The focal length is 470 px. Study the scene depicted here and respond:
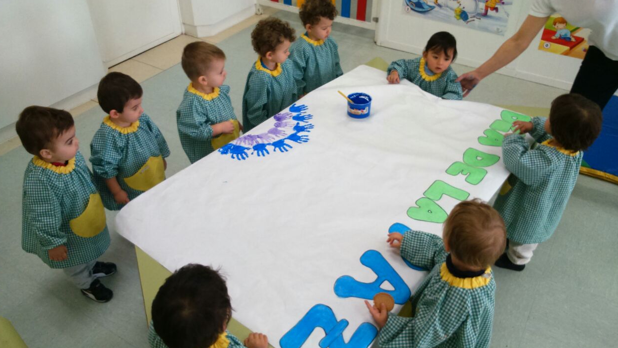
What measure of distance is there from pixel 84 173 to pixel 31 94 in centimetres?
162

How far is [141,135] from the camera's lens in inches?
77.3

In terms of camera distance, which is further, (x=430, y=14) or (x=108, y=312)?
(x=430, y=14)

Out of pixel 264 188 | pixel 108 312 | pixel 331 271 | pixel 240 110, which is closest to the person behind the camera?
pixel 331 271

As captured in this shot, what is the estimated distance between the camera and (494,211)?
124 centimetres

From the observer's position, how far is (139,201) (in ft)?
5.32

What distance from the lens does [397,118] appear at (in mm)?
2052

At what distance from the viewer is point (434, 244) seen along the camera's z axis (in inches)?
54.6

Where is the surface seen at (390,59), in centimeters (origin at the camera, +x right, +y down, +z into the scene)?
(69, -97, 395)

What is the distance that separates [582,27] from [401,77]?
2.64ft

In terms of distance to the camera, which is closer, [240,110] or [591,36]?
[591,36]

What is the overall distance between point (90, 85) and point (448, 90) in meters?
2.53

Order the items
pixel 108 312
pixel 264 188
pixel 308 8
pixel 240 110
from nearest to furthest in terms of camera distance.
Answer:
pixel 264 188
pixel 108 312
pixel 308 8
pixel 240 110

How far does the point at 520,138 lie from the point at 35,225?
1.84 meters

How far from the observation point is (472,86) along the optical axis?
7.72 feet

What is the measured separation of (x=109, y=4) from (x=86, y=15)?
1.60ft

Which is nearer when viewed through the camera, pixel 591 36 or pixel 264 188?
pixel 264 188

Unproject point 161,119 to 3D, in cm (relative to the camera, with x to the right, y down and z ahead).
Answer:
(-102, -38, 322)

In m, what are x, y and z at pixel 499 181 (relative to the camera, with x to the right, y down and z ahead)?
(0.71, 0.03, 1.72)

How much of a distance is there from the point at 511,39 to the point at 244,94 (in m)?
1.33

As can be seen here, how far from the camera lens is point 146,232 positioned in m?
1.51

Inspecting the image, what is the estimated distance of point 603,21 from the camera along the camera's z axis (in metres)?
1.92

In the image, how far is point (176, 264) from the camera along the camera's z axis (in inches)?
55.6
